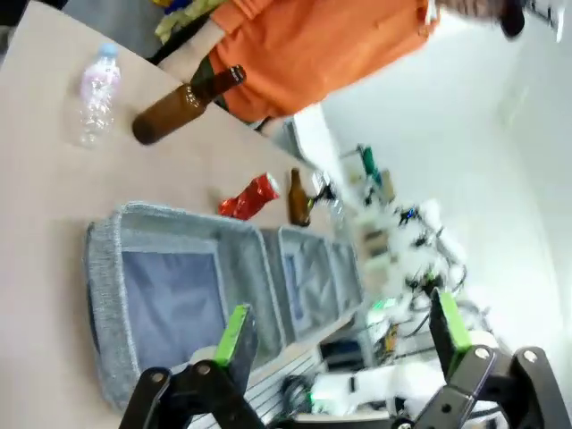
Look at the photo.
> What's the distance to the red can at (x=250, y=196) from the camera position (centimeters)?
56.8 centimeters.
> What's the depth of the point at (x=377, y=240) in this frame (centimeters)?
224.5 centimeters.
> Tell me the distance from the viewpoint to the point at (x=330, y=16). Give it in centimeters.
61.2 centimeters.
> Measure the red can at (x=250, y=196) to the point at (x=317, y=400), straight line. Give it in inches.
29.9 inches.
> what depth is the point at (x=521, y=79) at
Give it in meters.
2.323 meters.
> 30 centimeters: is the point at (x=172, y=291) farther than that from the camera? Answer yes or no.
Yes.
